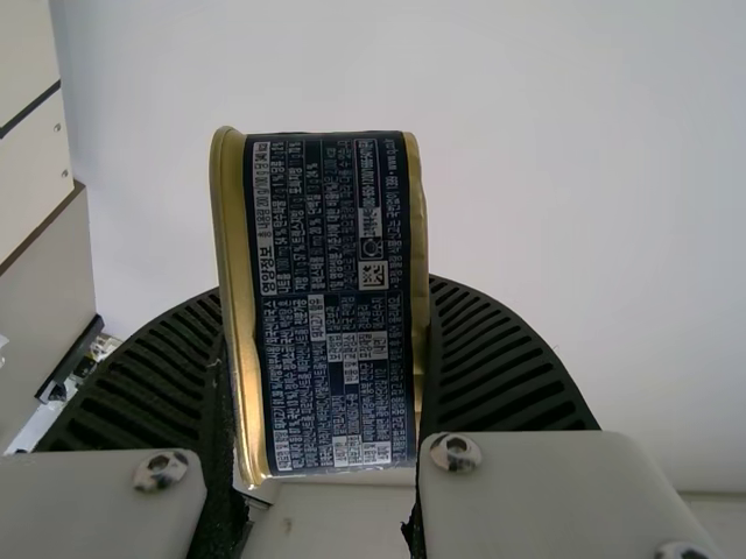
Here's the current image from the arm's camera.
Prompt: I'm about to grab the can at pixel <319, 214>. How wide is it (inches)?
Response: It's about 1.8 inches across.

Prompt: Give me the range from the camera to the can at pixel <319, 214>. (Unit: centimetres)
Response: The depth is 10.1 centimetres.

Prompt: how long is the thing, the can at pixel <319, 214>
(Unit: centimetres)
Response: I'd guess 8.0 centimetres.

